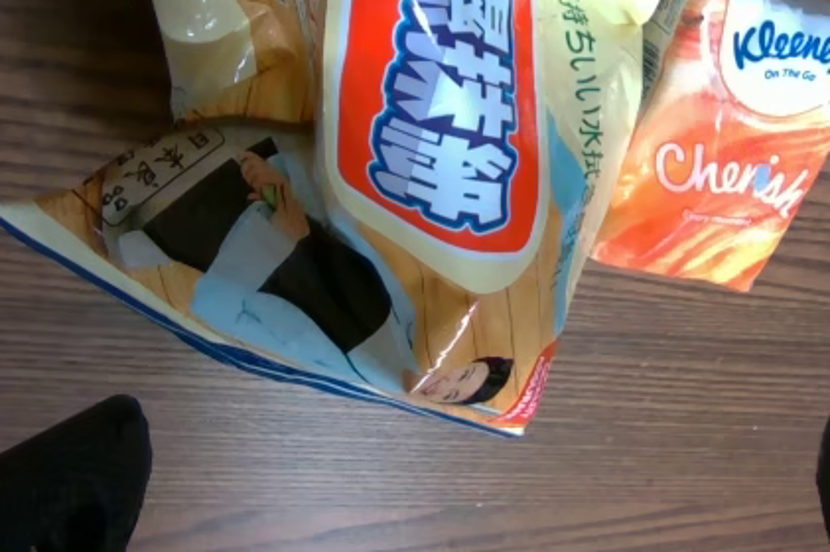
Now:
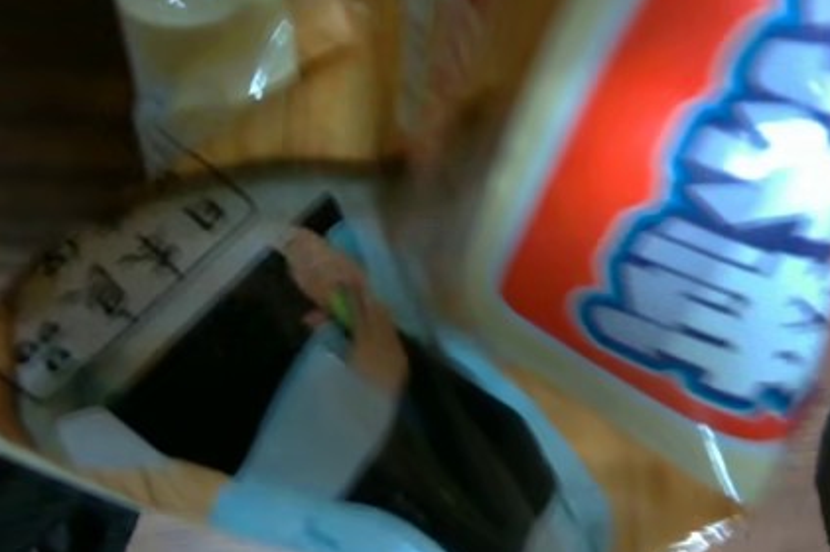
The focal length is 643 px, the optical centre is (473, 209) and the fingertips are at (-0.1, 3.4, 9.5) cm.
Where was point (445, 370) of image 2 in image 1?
[335, 241]
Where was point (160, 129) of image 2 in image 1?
[183, 104]
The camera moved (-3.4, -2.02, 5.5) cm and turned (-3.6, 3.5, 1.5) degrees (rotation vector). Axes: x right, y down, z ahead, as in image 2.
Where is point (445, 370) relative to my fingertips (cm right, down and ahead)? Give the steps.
In image 1: (335, 241)
Lens distortion: small
With the camera's turn undone = (335, 241) rotated by (3.6, -3.5, -1.5) degrees = (294, 205)
Shift in y = 205 - 370 = -165 px
Pixels from centre = 205 - 209 = -4 px
Depth = (focal length * move down - pixels from centre * move ahead) / shift = (643 * (-2.02) - (-4) * 5.5) / (-165) = (-1298.86 - (-22)) / (-165) = -1276.86 / (-165) = 7.7 cm
Right of the camera = (x - centre x) * depth / focal length = (445 - 473) * 7.7 / 643 = -0.3 cm
Down from the camera = (y - centre y) * depth / focal length = (370 - 209) * 7.7 / 643 = 1.9 cm
Offset = (right, down, depth) - fingertips = (-0.3, 1.9, 7.7) - (-0.1, 3.4, 9.5) = (-0.2, -1.5, -1.8) cm
Would closing now pinch that exact spot? no
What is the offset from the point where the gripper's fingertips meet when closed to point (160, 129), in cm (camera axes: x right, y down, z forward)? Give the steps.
In image 1: (183, 104)
Lens distortion: small
With the camera's turn undone = (183, 104) rotated by (3.6, -3.5, -1.5) degrees = (127, 67)
Shift in y = 67 - 129 = -62 px
Pixels from centre = 67 - 209 = -142 px
Depth = (focal length * move down - pixels from centre * move ahead) / shift = (643 * (-2.02) - (-142) * 5.5) / (-62) = (-1298.86 - (-781)) / (-62) = -517.86 / (-62) = 8.4 cm
Right of the camera = (x - centre x) * depth / focal length = (160 - 473) * 8.4 / 643 = -4.1 cm
Down from the camera = (y - centre y) * depth / focal length = (129 - 209) * 8.4 / 643 = -1.0 cm
Offset = (right, down, depth) - fingertips = (-4.1, -1.0, 8.4) - (-0.1, 3.4, 9.5) = (-4.0, -4.4, -1.1) cm
Would closing now pinch that exact spot? no
